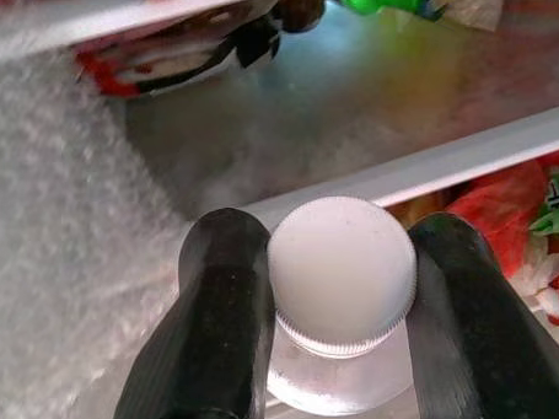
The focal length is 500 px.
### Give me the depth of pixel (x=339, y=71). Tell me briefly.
About 45.2cm.

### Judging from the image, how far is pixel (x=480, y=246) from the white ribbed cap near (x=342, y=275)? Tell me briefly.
About 2.5cm.

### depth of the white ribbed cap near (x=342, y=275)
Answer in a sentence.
The white ribbed cap near (x=342, y=275) sits about 8.7cm away.

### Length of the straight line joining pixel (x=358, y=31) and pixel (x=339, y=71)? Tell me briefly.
Just about 7.5cm.

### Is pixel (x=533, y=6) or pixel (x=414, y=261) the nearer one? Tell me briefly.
Pixel (x=414, y=261), by the look of it.

